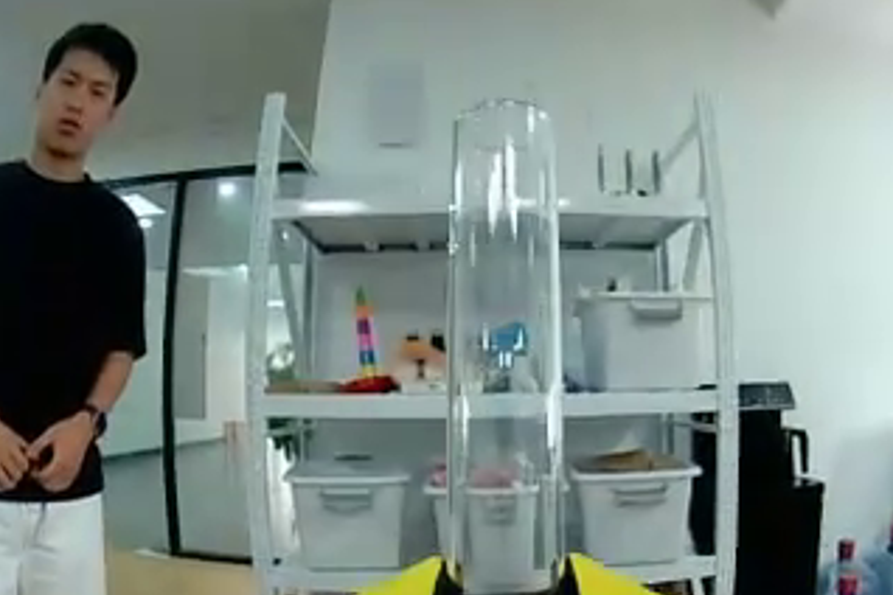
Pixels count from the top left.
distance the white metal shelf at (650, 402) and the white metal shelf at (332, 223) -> They're about 924 millimeters apart.
